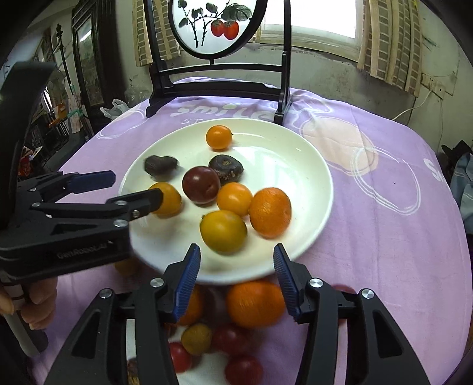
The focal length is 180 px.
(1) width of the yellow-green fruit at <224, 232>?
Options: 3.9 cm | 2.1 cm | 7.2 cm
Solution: 3.9 cm
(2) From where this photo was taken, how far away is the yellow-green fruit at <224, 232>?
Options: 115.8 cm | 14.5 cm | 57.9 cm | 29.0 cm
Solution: 14.5 cm
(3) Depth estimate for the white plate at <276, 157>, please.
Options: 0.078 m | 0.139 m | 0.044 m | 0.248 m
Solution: 0.248 m
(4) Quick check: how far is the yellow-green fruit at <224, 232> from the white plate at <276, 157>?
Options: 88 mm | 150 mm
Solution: 150 mm
